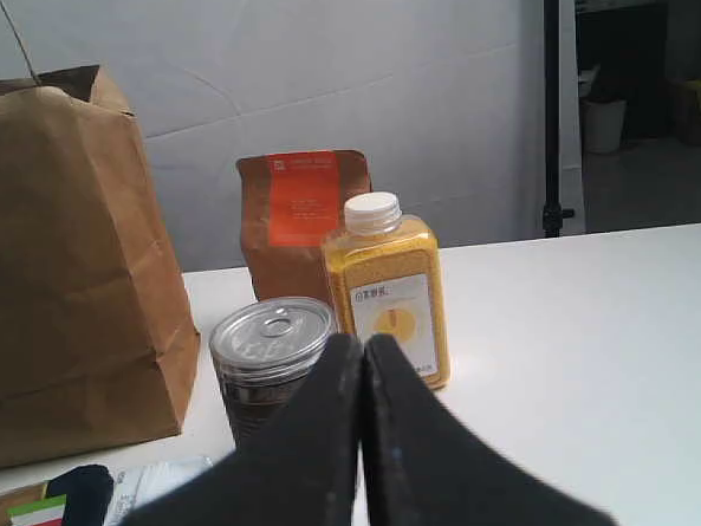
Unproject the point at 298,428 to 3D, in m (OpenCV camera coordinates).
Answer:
(-0.007, 0.022, 0.080)

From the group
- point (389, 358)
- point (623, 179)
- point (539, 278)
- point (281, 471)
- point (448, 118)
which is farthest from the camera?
point (623, 179)

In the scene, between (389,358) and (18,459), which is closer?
(389,358)

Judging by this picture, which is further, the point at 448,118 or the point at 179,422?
the point at 448,118

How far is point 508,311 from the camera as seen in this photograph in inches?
20.81

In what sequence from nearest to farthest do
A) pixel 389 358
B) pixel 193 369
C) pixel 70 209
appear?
pixel 389 358, pixel 70 209, pixel 193 369

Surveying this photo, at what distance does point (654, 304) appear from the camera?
1.669 ft

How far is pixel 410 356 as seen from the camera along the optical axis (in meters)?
0.43

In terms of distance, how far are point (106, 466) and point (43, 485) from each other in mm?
44

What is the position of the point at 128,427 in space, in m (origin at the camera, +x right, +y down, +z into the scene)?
(-0.163, 0.121, 0.437)

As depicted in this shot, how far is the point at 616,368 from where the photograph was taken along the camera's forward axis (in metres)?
0.44

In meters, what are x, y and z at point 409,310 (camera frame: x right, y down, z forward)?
(0.042, 0.033, 0.413)

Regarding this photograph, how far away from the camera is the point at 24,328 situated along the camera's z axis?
39.0 cm

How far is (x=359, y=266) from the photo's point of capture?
0.39 m

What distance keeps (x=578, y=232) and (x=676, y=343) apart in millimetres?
421

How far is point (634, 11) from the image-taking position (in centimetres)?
297.9

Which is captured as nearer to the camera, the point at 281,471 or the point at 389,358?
the point at 281,471

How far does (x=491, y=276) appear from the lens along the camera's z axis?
0.59 m

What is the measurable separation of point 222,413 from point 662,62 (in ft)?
10.91

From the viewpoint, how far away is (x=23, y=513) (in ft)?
1.22

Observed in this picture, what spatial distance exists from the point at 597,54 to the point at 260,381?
329.9 centimetres

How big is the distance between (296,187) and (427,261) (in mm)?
153

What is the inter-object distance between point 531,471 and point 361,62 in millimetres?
644
